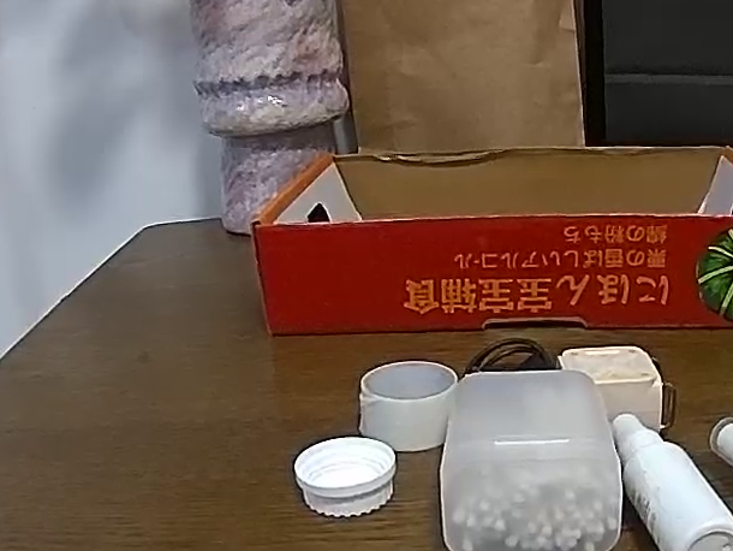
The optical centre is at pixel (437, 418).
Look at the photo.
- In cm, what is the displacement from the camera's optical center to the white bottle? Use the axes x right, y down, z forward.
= (9.0, 3.6, 31.4)
